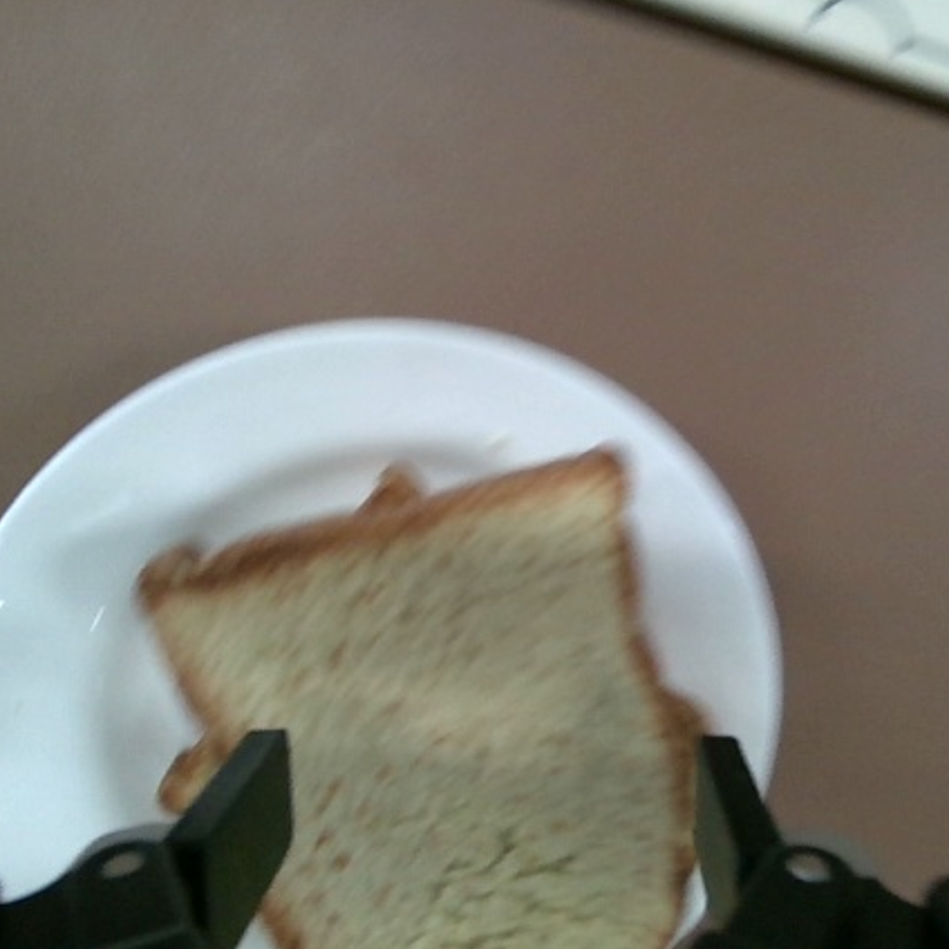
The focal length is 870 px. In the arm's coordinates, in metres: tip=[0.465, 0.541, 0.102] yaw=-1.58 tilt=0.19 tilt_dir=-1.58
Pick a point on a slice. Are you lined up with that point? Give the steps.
Slice: at (439, 699)
Going straight down, the gripper lands at: (475, 687)
Offset right in the picture ≈ -0.008 m
Offset up in the picture ≈ -0.002 m
Picture right, in the arm's axes = (cos(yaw), sin(yaw)) = (cos(-1.58), sin(-1.58)) = (-0.009, -1.000)
Picture up, in the arm's axes = (-sin(yaw), cos(yaw)) = (1.000, -0.009)
Move = offset right * picture right + offset up * picture up = -0.008 * (-0.009, -1.000) + (-0.002) * (1.000, -0.009) = (-0.002, 0.008) m
Goal = tip + move = (0.465, 0.541) + (-0.002, 0.008) = (0.463, 0.549) m
Length of the move = sqrt((-0.002)^2 + 0.008^2) = 0.008 m
Lined up (within 0.02 m)? 0.008 < 0.02, so yes
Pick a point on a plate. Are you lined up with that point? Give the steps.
Plate: at (48, 531)
Going straight down, the gripper lands at: (475, 687)
Offset right in the picture ≈ -0.103 m
Offset up in the picture ≈ 0.036 m
Picture right, in the arm's axes = (cos(yaw), sin(yaw)) = (cos(-1.58), sin(-1.58)) = (-0.009, -1.000)
Picture up, in the arm's axes = (-sin(yaw), cos(yaw)) = (1.000, -0.009)
Move = offset right * picture right + offset up * picture up = -0.103 * (-0.009, -1.000) + 0.036 * (1.000, -0.009) = (0.037, 0.103) m
Goal = tip + move = (0.465, 0.541) + (0.037, 0.103) = (0.502, 0.644) m
Length of the move = sqrt(0.037^2 + 0.103^2) = 0.109 m
Lined up (within 0.02 m)? 0.109 >= 0.02, so no
